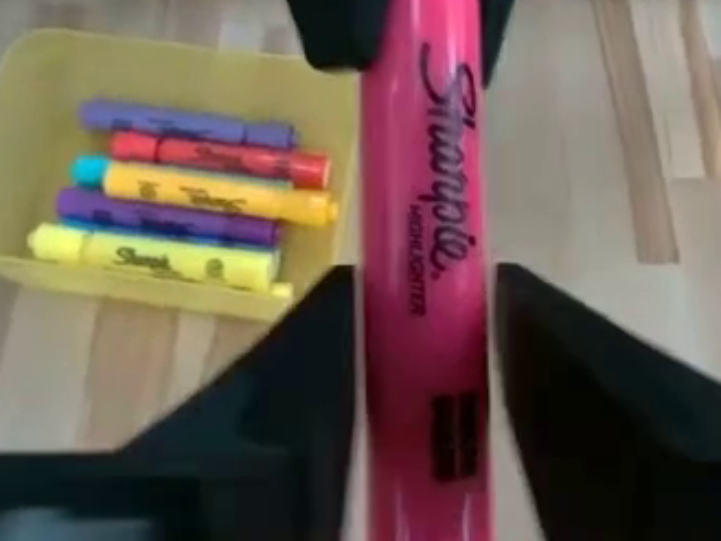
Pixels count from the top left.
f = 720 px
In the gripper's forward direction, the gap from the tips to the yellow marker at (x=167, y=259) measures 8.4 in.
The horizontal and vertical correction to target the pink marker at (x=421, y=88) is 0.2 in left and 1.4 in up.
From where the picture was taken, the pink marker at (x=421, y=88) is about 3.6 in away.
The gap from the gripper tips to the cap at (x=55, y=242) is around 11.5 in.
Horizontally, the yellow marker at (x=167, y=259) is offset from the gripper to the left.
